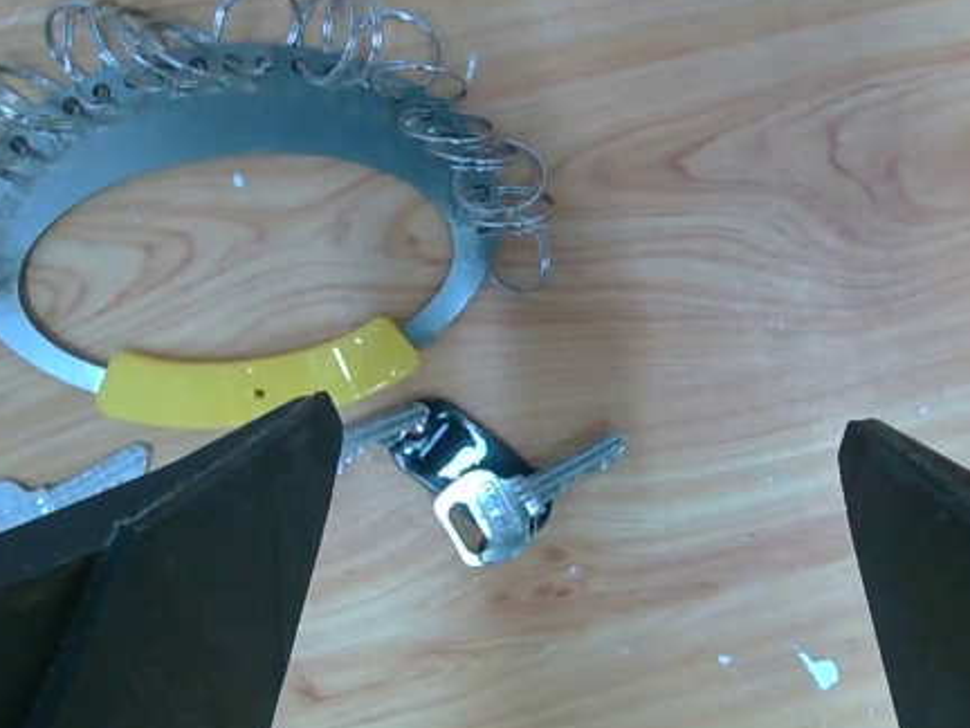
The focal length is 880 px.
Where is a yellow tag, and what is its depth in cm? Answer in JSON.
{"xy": [162, 392], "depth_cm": 22.5}
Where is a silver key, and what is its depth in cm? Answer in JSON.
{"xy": [3, 504], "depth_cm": 22.7}
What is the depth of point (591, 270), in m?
0.229
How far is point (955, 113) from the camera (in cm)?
22.7
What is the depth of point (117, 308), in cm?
22.3
